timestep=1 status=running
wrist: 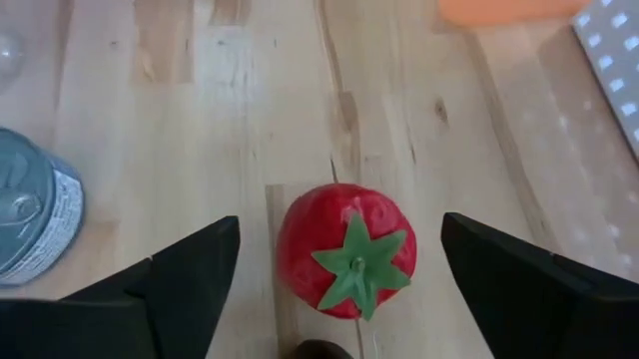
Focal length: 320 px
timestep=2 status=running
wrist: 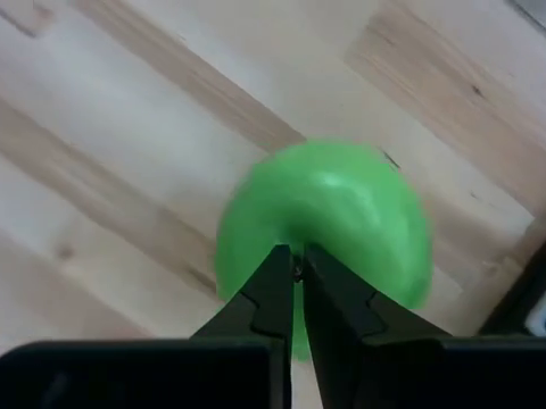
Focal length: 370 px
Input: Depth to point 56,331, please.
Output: 191 millimetres
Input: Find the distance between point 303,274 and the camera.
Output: 97 millimetres
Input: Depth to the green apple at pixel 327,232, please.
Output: 109 millimetres
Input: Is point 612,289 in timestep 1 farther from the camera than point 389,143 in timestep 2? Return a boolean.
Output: false
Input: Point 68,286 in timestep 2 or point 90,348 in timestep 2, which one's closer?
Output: point 90,348 in timestep 2
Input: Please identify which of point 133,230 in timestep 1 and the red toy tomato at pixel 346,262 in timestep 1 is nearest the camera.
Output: the red toy tomato at pixel 346,262 in timestep 1
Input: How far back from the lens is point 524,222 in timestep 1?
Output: 207 millimetres
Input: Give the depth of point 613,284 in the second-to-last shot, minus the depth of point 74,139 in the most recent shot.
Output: -124 millimetres
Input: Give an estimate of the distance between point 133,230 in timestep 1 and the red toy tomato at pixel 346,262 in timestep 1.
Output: 132 millimetres
